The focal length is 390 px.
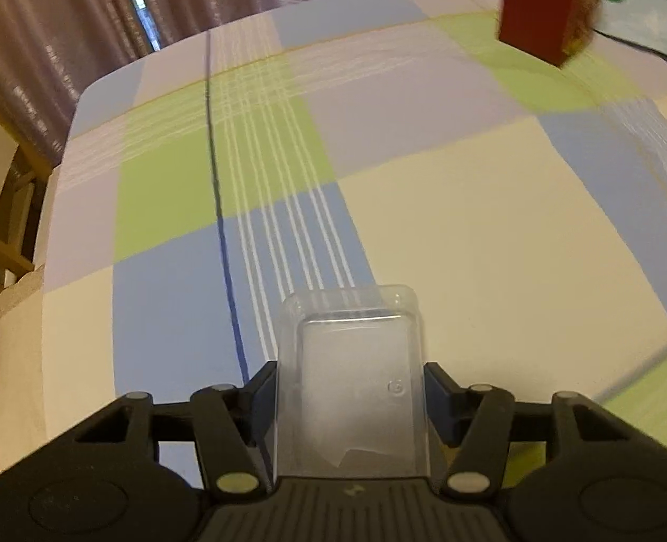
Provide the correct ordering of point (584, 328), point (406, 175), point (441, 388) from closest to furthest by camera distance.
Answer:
point (441, 388) < point (584, 328) < point (406, 175)

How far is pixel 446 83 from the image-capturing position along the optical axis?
0.255 meters

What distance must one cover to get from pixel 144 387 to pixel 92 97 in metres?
0.324

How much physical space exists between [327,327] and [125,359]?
11.2 centimetres

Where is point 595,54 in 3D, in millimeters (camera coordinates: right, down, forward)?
(241, -204, 266)

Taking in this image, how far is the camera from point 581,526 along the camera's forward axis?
4.2 cm

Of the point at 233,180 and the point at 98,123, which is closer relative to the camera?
the point at 233,180

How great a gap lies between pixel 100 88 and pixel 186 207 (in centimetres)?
24.9

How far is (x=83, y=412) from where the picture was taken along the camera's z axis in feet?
0.561

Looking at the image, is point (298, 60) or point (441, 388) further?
point (298, 60)

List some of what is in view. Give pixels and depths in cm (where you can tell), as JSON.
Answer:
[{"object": "clear plastic box", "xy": [353, 360]}, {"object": "checked tablecloth", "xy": [469, 191], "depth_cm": 20.5}]

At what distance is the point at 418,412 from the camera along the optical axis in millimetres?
134

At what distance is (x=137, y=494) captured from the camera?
0.175 feet

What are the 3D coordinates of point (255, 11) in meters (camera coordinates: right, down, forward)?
(-0.260, -0.826, 1.045)

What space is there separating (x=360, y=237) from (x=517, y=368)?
0.326ft

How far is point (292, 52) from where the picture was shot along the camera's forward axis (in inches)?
11.86

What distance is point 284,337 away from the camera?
171 mm

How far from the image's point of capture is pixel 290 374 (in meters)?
0.150
